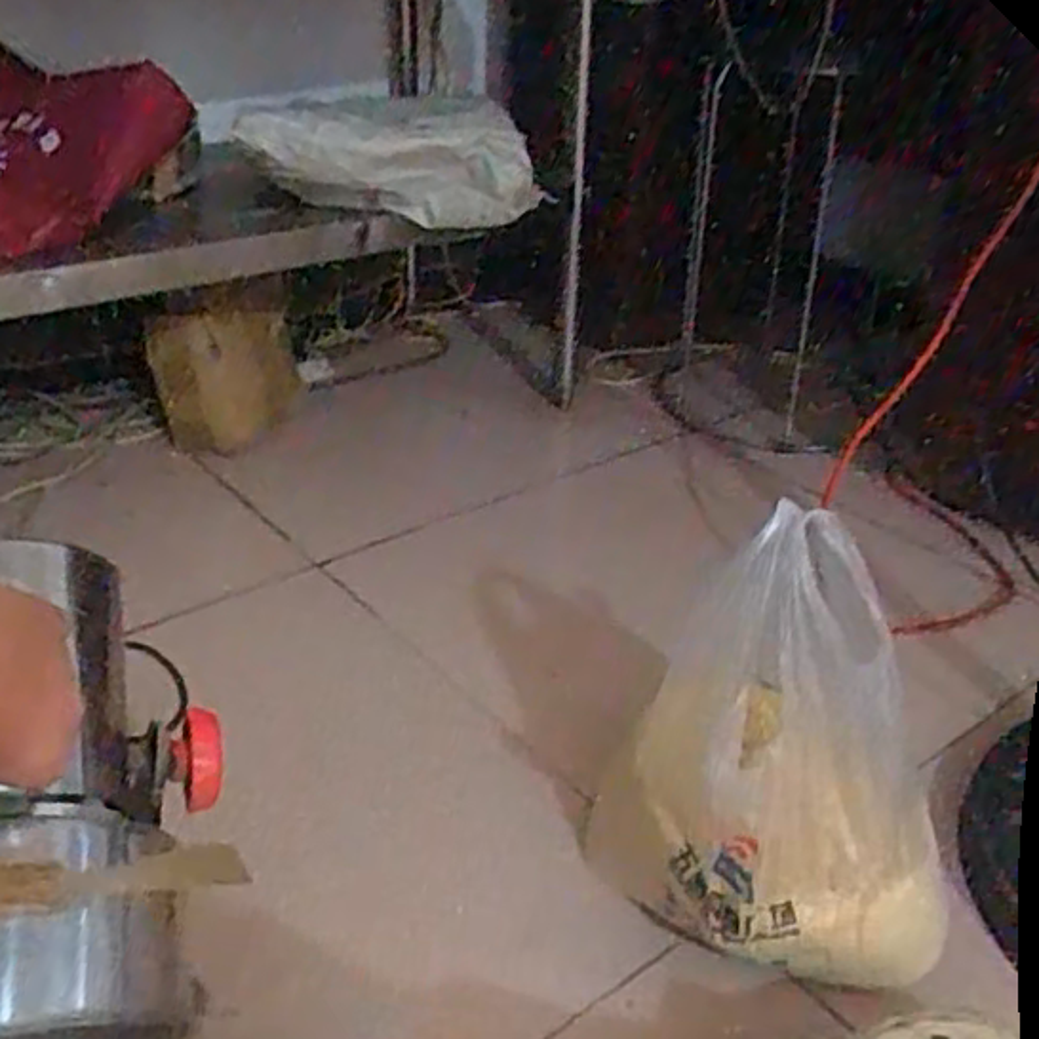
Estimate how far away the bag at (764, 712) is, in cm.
72.7
